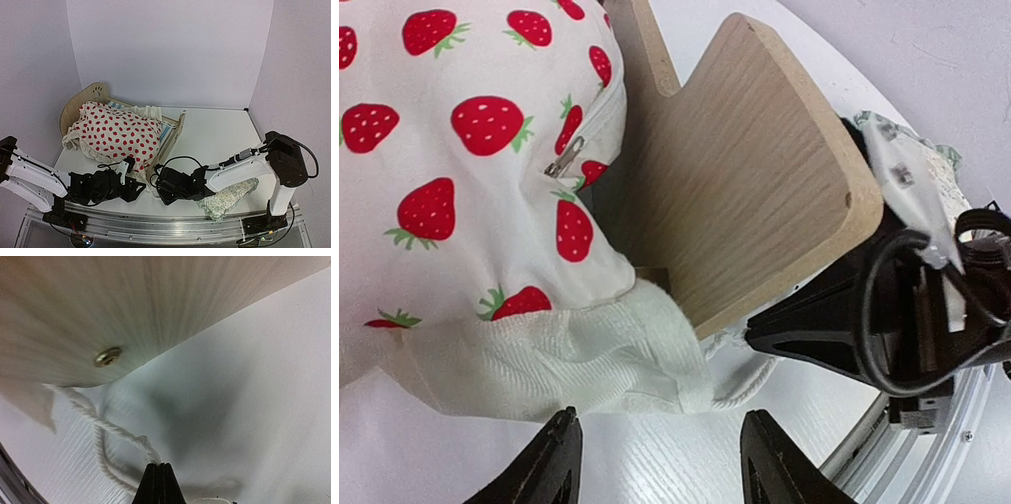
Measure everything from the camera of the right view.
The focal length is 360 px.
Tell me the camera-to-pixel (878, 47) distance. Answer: Approx. 517 millimeters.
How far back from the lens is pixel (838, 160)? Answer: Approx. 74 millimeters.
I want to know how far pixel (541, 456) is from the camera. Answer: Approx. 68 millimeters.
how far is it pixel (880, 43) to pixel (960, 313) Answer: Approx. 644 millimeters.
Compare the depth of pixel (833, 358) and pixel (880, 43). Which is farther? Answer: Pixel (880, 43).
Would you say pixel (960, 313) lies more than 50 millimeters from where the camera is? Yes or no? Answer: Yes.
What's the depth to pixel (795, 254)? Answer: Approx. 86 millimeters.
